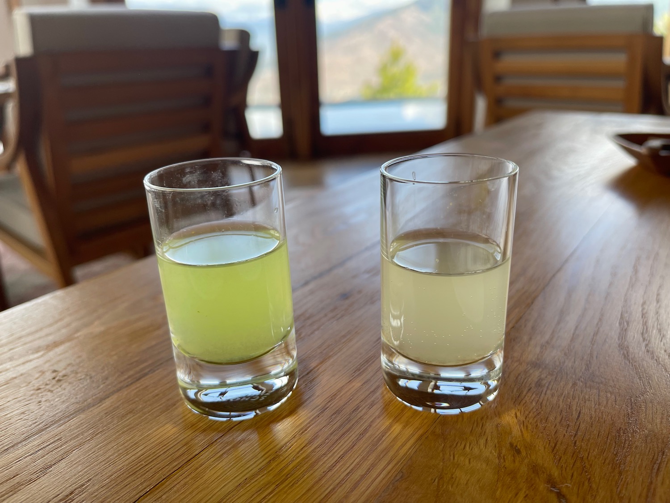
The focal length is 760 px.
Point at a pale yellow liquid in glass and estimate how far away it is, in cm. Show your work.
Pixel: (444, 297)
Edges: (436, 230), (452, 364)
Size in pixels = √((452 - 436)² + (364 - 230)²) = 135 px
Physical size ≈ 4.4 cm
Depth = focal length · physical size / size in pixels = 760 · 4.4 / 135 = 24.8 cm
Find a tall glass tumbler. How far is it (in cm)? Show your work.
Pixel: (445, 278)
Edges: (441, 413), (450, 154)
Size in pixels = √((450 - 441)² + (413 - 154)²) = 259 px
Physical size ≈ 8.5 cm
Depth = focal length · physical size / size in pixels = 760 · 8.5 / 259 = 24.9 cm
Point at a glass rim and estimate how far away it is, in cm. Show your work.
Pixel: (218, 188)
Edges: (143, 181), (281, 169)
Size in pixels = √((281 - 143)² + (181 - 169)²) = 139 px
Physical size ≈ 4.6 cm
Depth = focal length · physical size / size in pixels = 760 · 4.6 / 139 = 25.2 cm
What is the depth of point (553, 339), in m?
0.280
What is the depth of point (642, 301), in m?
0.297
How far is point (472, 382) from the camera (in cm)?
25.0
